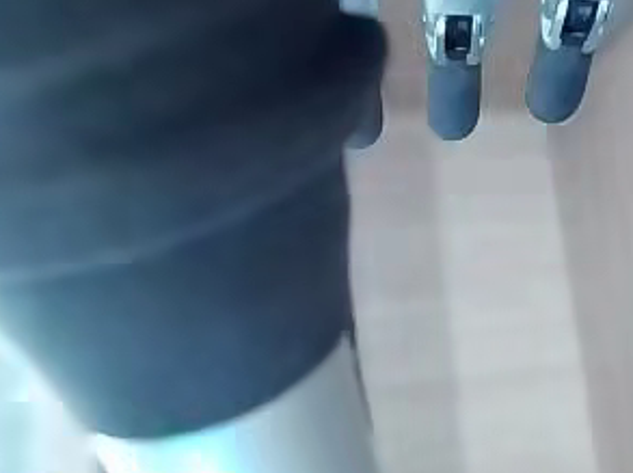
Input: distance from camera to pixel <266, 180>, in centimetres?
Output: 6.5
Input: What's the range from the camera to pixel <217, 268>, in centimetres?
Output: 6.7
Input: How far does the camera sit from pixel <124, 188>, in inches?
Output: 2.3
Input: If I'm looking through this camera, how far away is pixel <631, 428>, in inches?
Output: 20.2
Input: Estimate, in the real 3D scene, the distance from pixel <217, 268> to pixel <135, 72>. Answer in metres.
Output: 0.021
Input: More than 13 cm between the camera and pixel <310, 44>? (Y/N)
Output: N
